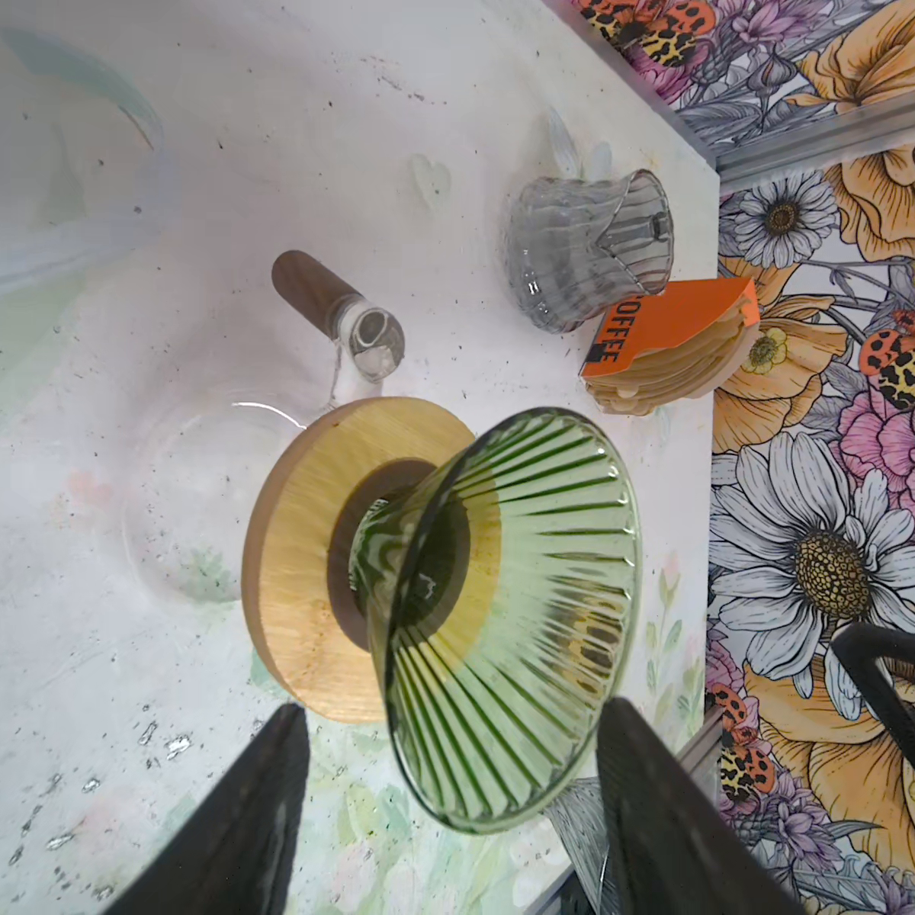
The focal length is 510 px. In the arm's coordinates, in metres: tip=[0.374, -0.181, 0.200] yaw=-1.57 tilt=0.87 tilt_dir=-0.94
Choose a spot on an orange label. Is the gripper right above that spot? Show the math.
Orange label: pixel (655, 322)
Spot straight below the gripper: (283, 638)
Error right in the picture ≈ 0.375 m
Error up in the picture ≈ 0.147 m
Picture right, in the arm's axes = (cos(yaw), sin(yaw)) = (cos(-1.57), sin(-1.57)) = (0.001, -1.000)
Picture up, in the arm's axes = (-sin(yaw), cos(yaw)) = (1.000, 0.001)
Move = error right × picture right + error up × picture up = 0.375 × (0.001, -1.000) + 0.147 × (1.000, 0.001) = (0.147, -0.375) m
Target = tip + move = (0.374, -0.181) + (0.147, -0.375) = (0.521, -0.556) m
Length of the move = √(0.147² + (-0.375)²) = 0.403 m
Lined up (within 0.02 m)? 0.403 ≥ 0.02, so no
